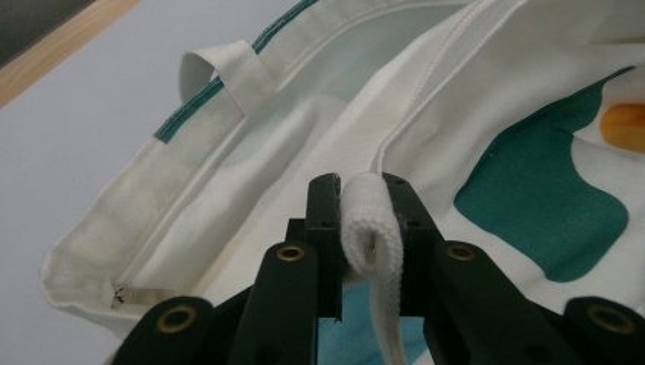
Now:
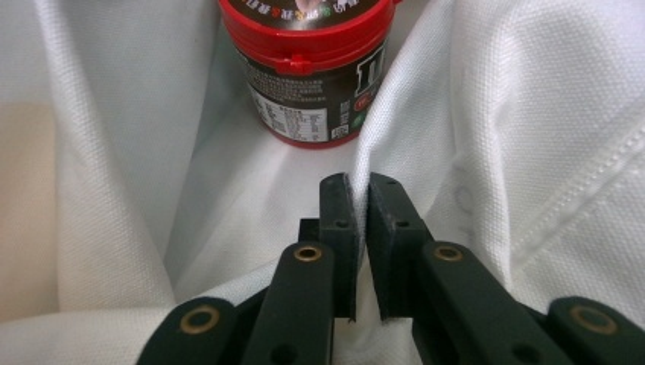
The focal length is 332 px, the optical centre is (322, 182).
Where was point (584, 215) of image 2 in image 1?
out of view
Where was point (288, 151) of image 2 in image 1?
hidden
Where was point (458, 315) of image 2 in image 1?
on the gripper
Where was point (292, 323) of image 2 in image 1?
on the gripper
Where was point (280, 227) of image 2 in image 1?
hidden
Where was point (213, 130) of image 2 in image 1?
hidden
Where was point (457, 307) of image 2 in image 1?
on the gripper
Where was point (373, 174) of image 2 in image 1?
on the gripper
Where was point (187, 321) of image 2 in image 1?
on the gripper
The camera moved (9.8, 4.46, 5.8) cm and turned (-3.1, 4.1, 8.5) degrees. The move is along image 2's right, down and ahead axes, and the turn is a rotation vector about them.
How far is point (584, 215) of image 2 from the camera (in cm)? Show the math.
Same point in image 1: out of view, so can't triangulate
Estimated depth ≈ 7.8 cm
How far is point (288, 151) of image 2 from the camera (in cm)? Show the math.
Same point in image 1: hidden, so can't triangulate
Estimated depth ≈ 16.5 cm
